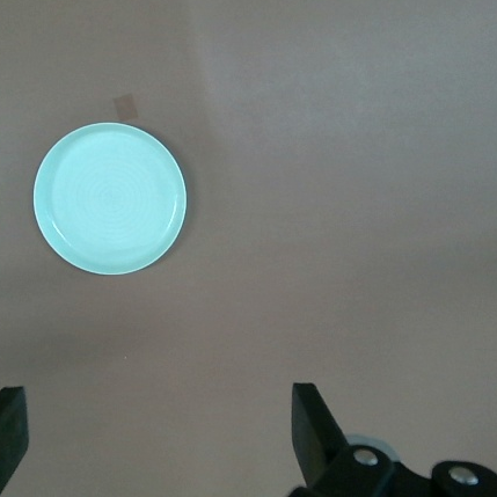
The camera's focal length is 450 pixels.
The separation between the fingertips and the plate @ (110, 190) measures 42 centimetres.
